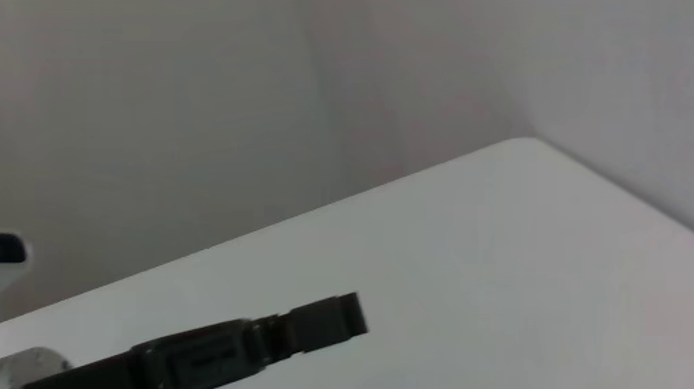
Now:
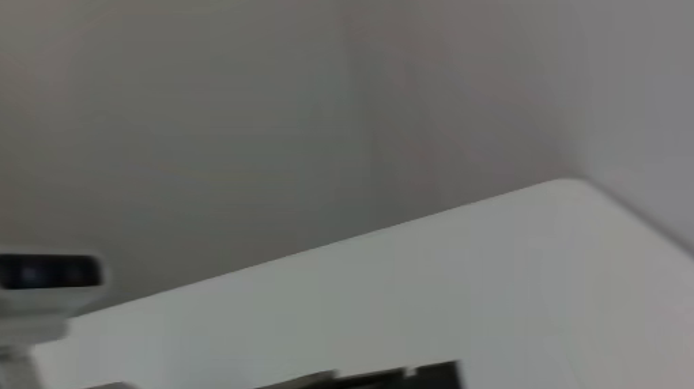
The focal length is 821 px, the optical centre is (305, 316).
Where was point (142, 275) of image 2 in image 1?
[91, 275]
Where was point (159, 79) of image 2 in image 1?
[91, 79]
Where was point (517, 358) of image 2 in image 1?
[445, 315]
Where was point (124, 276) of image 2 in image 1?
[73, 278]
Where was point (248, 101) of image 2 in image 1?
[181, 95]
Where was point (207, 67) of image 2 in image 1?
[138, 64]
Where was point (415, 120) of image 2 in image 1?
[348, 104]
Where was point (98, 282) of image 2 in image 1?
[22, 259]
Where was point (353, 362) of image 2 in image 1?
hidden
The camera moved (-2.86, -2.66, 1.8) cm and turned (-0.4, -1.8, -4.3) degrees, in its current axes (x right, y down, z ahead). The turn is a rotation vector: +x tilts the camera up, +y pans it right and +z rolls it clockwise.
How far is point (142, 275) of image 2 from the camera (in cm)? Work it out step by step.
In image 1: (91, 275)
Lens distortion: small
With the camera's turn undone = (91, 275) rotated by (0.4, 1.8, 4.3) degrees = (122, 255)
Parallax in x = 122 − 142 = -20 px
Pixels from centre = 122 − 305 = -183 px
Depth = (focal length × move right − pixels from centre × move ahead) ÷ parallax = (821 × (-2.86) − (-183) × 1.8) ÷ (-20) = (-2348.06 − (-329.4)) ÷ (-20) = -2018.66 ÷ (-20) = 100.9 cm
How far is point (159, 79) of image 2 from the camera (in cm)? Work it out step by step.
In image 1: (91, 79)
Lens distortion: small
With the camera's turn undone = (91, 79) rotated by (0.4, 1.8, 4.3) degrees = (136, 60)
Parallax in x = 136 − 159 = -23 px
Pixels from centre = 136 − 305 = -169 px
Depth = (focal length × move right − pixels from centre × move ahead) ÷ parallax = (821 × (-2.86) − (-169) × 1.8) ÷ (-23) = (-2348.06 − (-304.2)) ÷ (-23) = -2043.86 ÷ (-23) = 88.9 cm
